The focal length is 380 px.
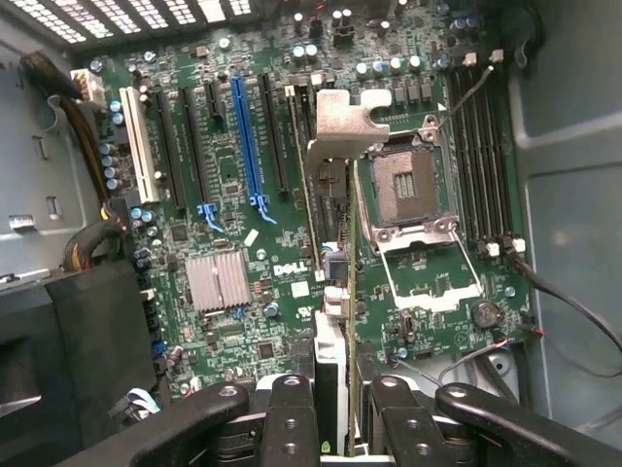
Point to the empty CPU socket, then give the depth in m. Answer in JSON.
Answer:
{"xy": [404, 186], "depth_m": 0.301}

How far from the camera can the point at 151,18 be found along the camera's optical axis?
264mm

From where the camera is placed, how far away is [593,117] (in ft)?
0.737

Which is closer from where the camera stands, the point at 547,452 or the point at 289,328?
the point at 547,452

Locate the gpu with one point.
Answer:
[333, 291]

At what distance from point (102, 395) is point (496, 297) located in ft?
0.955

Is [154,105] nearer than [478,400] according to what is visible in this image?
No

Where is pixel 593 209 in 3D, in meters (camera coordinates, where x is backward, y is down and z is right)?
(-0.233, -0.018, 0.175)

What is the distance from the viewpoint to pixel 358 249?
304 mm

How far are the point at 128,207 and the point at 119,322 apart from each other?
95mm

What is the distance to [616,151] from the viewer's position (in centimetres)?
21.0

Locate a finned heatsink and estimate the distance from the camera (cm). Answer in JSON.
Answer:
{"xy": [217, 280], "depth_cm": 29.9}

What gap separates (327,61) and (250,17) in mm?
65

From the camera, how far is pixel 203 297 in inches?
11.72

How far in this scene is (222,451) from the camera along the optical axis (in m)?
0.094

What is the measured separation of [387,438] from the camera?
0.267 ft

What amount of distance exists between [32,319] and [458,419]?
7.53 inches

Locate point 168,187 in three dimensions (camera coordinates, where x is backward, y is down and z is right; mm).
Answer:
(-292, -39, -108)

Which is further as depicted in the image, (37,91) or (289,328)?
(289,328)

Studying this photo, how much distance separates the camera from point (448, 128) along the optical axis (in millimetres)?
300
